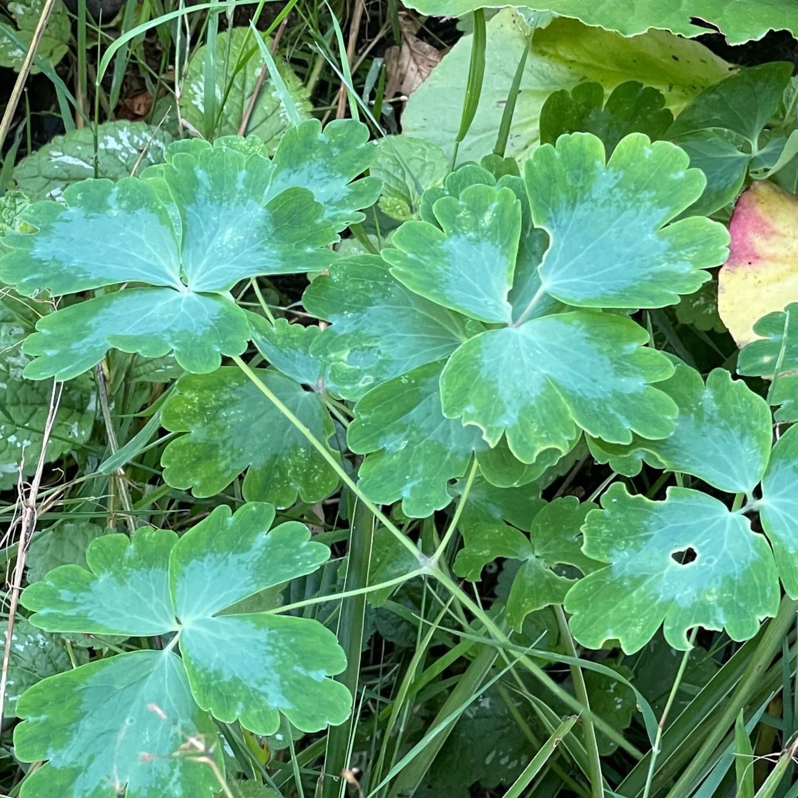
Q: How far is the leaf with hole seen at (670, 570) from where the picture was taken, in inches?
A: About 7.9 in.
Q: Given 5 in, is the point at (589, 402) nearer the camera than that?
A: nope
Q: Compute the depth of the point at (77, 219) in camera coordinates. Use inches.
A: 8.7 in from the camera.
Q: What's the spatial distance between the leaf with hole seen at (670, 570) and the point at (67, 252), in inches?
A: It's about 4.9 in.
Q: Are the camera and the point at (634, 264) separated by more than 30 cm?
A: nope
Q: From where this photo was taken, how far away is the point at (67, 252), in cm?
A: Around 21.7 cm.
